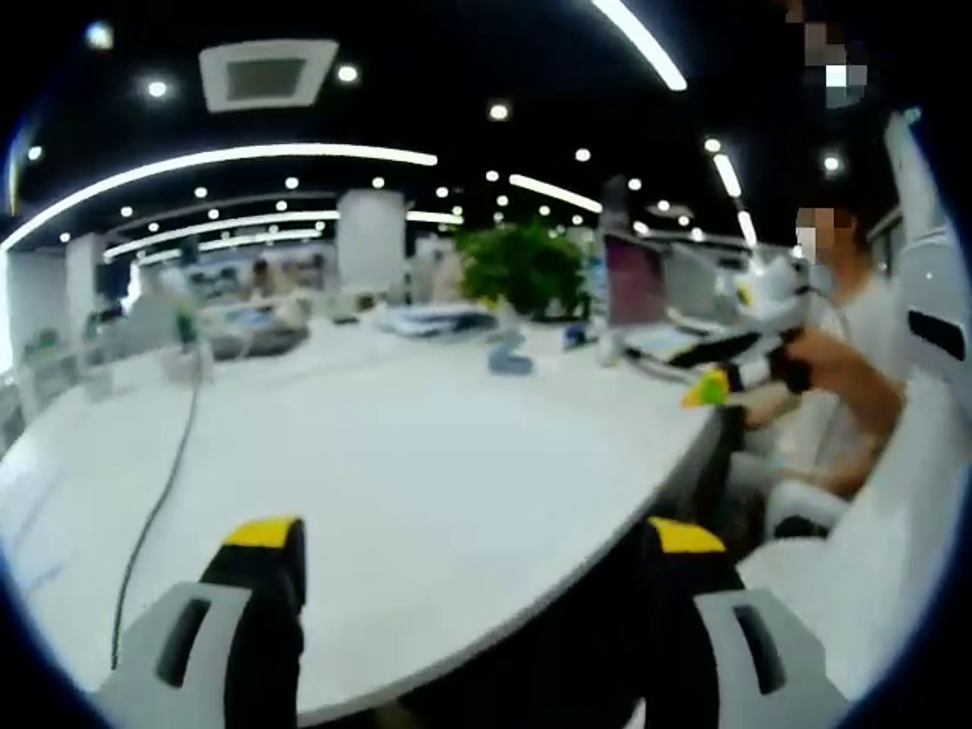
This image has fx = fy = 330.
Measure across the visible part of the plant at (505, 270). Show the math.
Physical size ≈ 26.7 cm
Edge pixels: (463, 273), (582, 267)
Size in pixels = √((582 - 463)² + (273 - 267)²) = 119 px
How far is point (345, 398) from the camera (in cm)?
39.5
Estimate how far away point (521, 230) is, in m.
0.67
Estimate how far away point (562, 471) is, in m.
0.26
